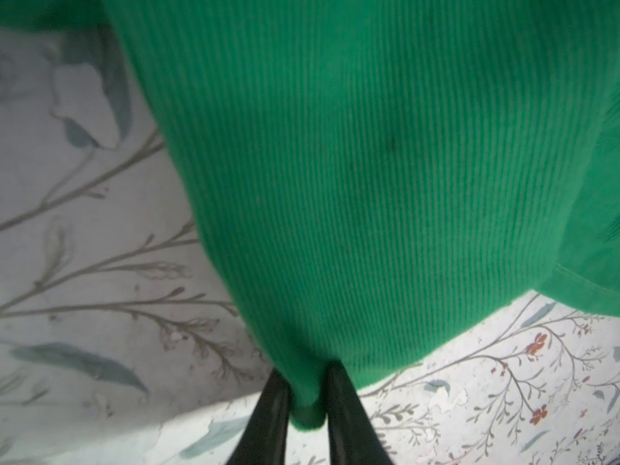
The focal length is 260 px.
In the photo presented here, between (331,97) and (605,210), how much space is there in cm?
15.0

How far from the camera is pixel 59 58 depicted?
0.176 ft

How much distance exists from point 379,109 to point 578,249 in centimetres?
13.6

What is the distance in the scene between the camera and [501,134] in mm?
67

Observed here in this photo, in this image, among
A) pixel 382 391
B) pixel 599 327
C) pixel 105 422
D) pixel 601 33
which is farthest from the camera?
pixel 599 327

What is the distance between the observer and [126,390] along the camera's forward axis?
3.17 inches

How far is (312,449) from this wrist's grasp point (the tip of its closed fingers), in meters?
0.047

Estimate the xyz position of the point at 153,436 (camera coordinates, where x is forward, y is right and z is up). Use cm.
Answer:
(8.8, -5.3, -6.4)

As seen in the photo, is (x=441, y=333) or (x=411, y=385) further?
(x=411, y=385)

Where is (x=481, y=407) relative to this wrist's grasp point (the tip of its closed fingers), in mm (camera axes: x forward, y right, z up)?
(62, 104, -48)

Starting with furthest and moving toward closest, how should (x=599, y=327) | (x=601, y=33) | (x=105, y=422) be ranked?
(x=599, y=327) → (x=105, y=422) → (x=601, y=33)

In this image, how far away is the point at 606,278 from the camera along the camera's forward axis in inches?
5.64

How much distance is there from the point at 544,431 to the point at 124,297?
291 millimetres

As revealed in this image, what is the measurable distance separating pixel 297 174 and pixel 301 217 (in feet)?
0.037

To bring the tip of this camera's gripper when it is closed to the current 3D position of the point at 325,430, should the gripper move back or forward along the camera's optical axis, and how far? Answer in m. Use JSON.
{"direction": "forward", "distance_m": 0.022}

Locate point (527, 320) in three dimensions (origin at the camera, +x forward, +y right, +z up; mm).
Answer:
(144, 121, -45)

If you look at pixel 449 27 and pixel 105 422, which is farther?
pixel 105 422

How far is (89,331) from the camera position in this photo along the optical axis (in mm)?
72

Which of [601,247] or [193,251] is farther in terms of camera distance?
[601,247]

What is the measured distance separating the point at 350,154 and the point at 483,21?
42mm

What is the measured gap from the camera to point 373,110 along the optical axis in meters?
0.066

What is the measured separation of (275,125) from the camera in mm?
63

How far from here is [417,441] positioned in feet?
0.474

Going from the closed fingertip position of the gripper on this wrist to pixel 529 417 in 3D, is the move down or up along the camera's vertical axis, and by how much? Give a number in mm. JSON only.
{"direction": "down", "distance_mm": 71}

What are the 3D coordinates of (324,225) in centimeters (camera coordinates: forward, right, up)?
(7.6, 0.4, 0.2)

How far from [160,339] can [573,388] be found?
27.7 centimetres

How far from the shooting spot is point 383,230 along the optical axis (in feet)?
0.255
